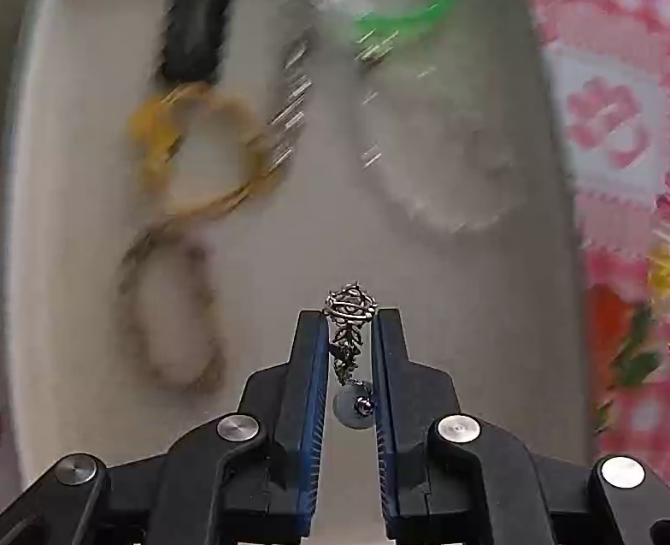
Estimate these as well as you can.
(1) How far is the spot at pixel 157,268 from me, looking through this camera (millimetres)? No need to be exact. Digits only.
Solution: 198
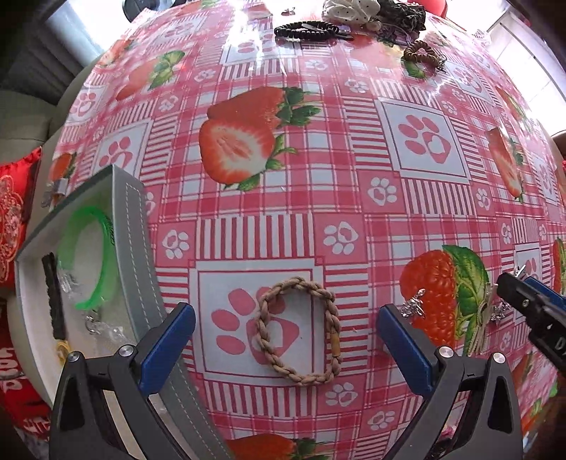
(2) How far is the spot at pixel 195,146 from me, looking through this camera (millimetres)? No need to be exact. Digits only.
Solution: 132
